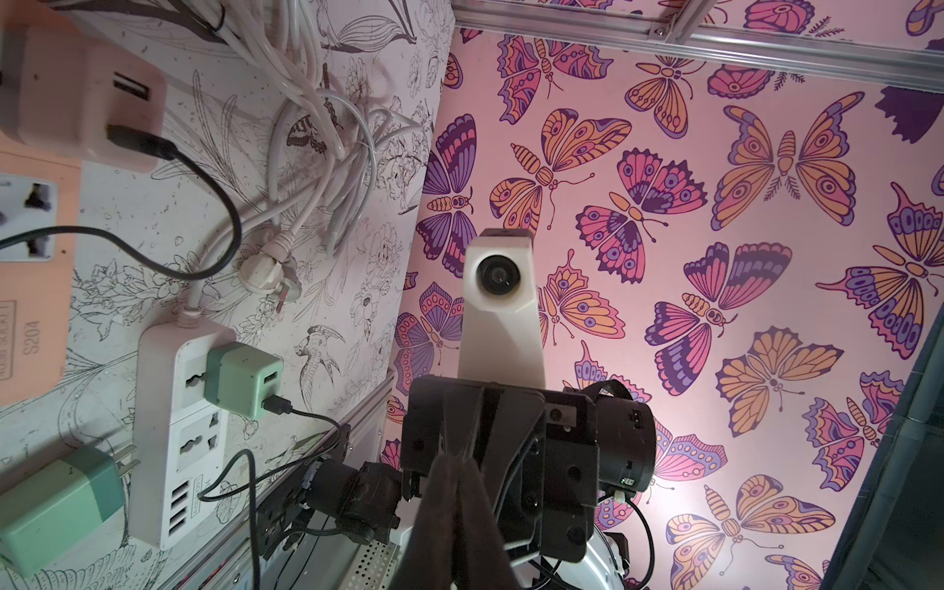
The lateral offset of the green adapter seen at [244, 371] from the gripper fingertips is 5.9 inches to the left.
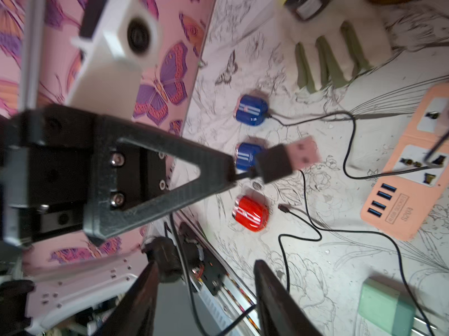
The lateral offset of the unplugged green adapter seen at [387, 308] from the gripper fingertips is 8.1 inches to the right.
